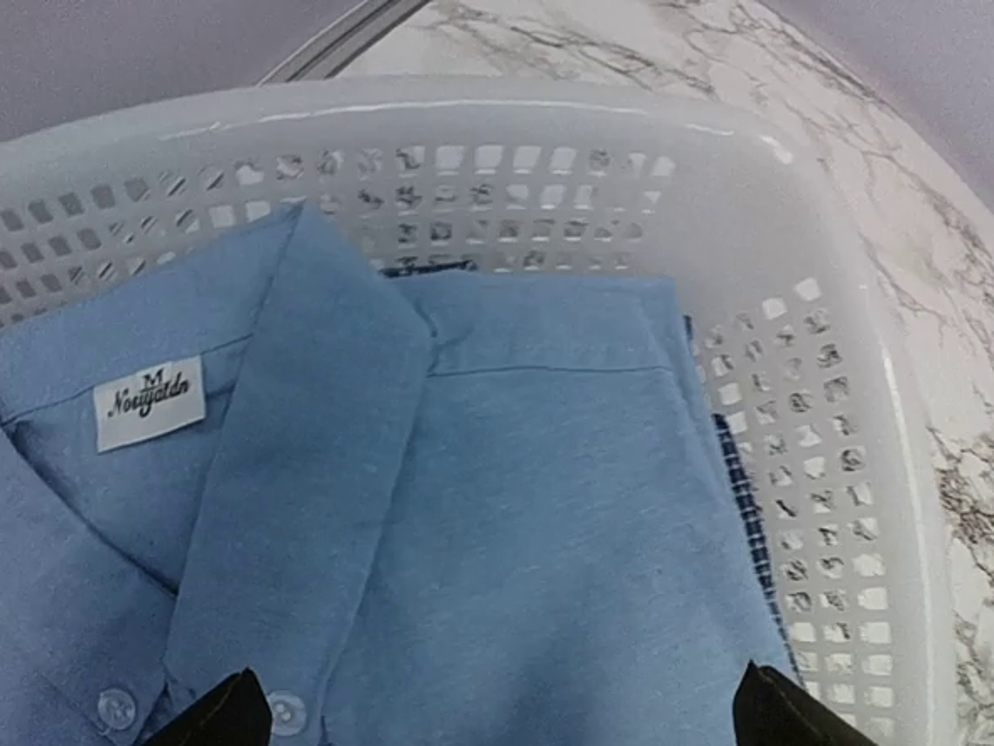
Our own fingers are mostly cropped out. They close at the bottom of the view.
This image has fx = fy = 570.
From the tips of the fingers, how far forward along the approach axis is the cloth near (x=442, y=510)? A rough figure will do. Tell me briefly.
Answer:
Around 6 centimetres to go.
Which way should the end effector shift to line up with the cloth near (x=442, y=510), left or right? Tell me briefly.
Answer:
My answer: left.
